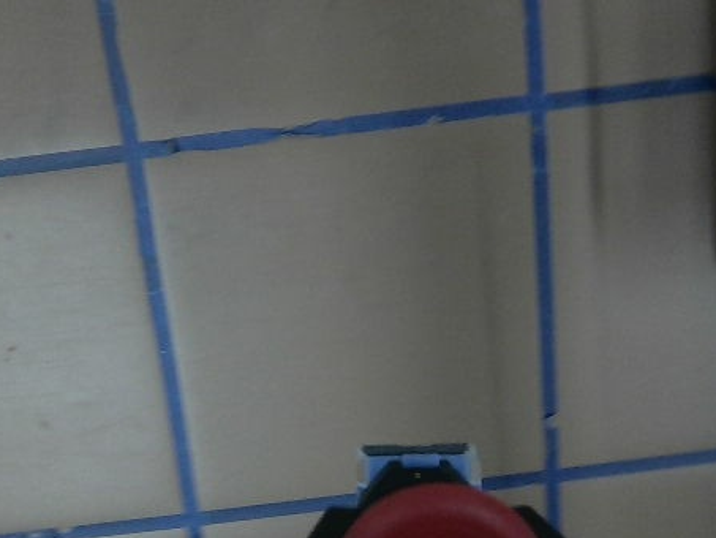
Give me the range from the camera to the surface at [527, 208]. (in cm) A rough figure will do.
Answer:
45 centimetres
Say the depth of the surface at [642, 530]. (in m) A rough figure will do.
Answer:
0.49 metres
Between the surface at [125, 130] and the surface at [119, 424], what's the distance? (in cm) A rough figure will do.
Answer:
19 centimetres
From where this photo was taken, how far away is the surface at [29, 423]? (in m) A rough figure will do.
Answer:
0.47 metres
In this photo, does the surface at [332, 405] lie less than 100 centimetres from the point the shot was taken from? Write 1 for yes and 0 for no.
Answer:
1
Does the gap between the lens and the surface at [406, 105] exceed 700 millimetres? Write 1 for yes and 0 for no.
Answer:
0
